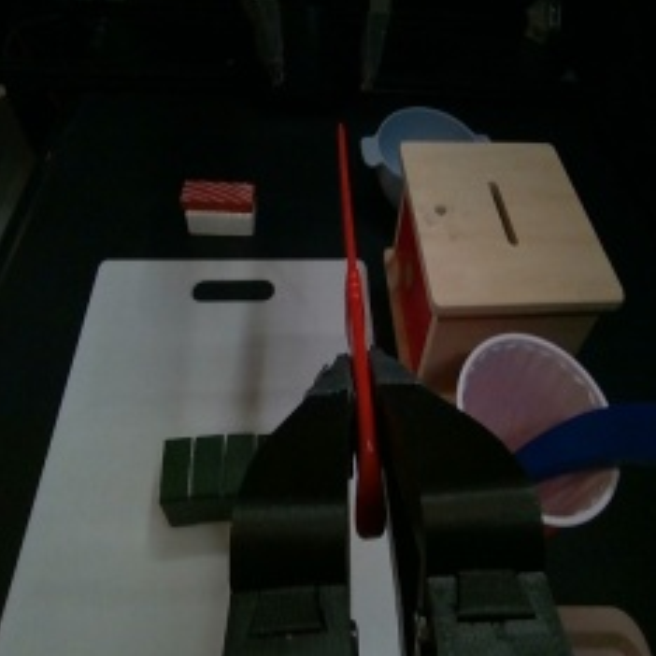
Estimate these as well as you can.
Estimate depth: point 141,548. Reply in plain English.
The camera is 31.9 centimeters from point 141,548.

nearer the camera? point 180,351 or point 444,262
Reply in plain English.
Point 444,262 is in front.

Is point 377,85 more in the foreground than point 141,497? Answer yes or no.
no

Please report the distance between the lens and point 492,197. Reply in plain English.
Its depth is about 36.5 centimeters.

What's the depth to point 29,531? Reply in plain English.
I'd estimate 31.9 centimeters.

